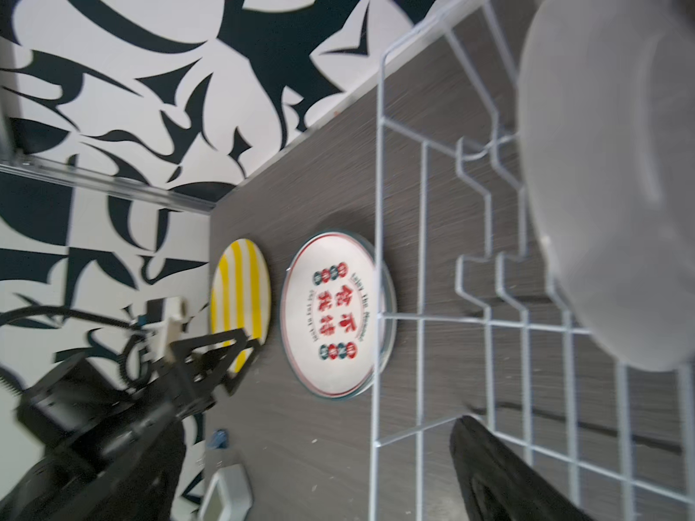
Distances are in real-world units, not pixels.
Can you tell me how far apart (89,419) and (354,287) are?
12.29 inches

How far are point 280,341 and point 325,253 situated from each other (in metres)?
0.190

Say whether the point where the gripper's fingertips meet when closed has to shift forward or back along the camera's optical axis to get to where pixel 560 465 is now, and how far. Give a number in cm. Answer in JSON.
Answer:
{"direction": "back", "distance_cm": 2.3}

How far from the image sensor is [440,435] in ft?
0.981

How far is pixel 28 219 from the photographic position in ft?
1.798

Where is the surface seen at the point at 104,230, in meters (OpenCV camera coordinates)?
(-0.574, -0.066, 0.640)

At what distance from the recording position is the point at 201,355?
0.313m

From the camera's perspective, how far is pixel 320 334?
0.417m

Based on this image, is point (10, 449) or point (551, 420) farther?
point (10, 449)

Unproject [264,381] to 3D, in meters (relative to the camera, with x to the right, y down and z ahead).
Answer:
(-0.157, 0.211, 0.531)

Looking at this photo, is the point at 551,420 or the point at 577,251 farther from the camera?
the point at 551,420

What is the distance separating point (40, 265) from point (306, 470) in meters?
0.654

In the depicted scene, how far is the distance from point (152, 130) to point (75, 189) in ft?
0.913

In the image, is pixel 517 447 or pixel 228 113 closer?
pixel 517 447

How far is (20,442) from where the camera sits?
1.619ft

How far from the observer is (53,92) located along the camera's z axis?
1.364ft

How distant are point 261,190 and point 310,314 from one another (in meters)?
0.304

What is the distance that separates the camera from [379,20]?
1.192ft

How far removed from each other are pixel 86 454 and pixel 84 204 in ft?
1.876

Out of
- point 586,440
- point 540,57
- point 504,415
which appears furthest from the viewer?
point 504,415

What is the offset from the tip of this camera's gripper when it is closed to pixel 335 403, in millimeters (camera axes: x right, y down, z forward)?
(-15, 135, 312)

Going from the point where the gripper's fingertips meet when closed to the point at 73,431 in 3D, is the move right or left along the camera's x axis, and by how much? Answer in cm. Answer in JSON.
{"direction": "left", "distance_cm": 26.8}

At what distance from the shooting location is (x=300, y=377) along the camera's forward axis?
1.366ft

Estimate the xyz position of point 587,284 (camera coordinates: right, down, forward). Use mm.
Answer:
(89, 8, 117)

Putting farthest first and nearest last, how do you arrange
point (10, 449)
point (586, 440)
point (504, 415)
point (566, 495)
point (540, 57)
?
point (10, 449) > point (504, 415) > point (586, 440) > point (540, 57) > point (566, 495)

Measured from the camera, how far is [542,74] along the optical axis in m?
0.114

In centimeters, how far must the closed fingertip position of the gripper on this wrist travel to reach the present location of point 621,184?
13.0
